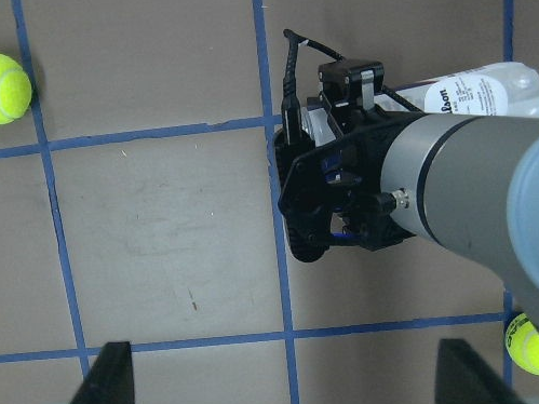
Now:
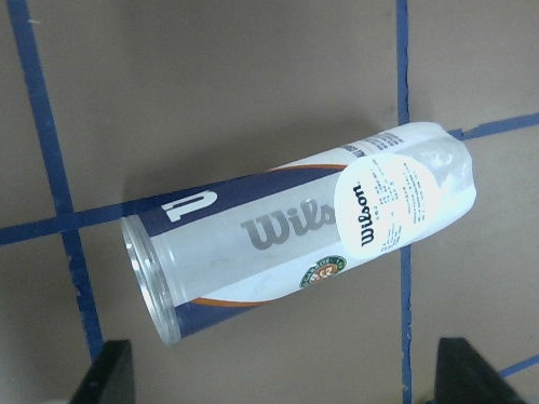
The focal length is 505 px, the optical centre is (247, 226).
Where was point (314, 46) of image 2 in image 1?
[436, 18]
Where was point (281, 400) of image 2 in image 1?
[395, 272]
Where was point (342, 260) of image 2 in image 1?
hidden
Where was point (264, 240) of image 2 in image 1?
hidden
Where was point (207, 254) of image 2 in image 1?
hidden
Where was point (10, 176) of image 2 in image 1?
[242, 90]
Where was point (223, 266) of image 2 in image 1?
hidden
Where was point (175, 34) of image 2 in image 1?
[342, 11]
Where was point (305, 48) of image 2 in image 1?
[429, 18]
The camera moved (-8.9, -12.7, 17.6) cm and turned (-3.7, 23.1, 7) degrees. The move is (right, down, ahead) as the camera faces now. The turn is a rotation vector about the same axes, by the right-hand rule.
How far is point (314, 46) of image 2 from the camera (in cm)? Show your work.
In image 1: (436, 18)
Lens distortion: small
With the camera's turn undone = (436, 18) rotated by (3.7, -23.1, -7) degrees = (199, -18)
Shift in x = 199 - 314 = -115 px
Pixels from centre = 199 - 247 = -48 px
Depth = (focal length * move right - pixels from centre * move ahead) / shift = (505 * (-8.9) - (-48) * 17.6) / (-115) = (-4494.5 - (-844.8)) / (-115) = -3649.7 / (-115) = 31.7 cm
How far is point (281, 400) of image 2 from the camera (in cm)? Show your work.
In image 1: (395, 272)
Lens distortion: small
With the camera's turn undone = (395, 272) rotated by (3.7, -23.1, -7) degrees = (190, 232)
Shift in y = 232 - 400 = -168 px
Pixels from centre = 232 - 226 = 6 px
Depth = (focal length * move down - pixels from centre * move ahead) / shift = (505 * (-12.7) - 6 * 17.6) / (-168) = (-6413.5 - 105.6) / (-168) = -6519.1 / (-168) = 38.8 cm
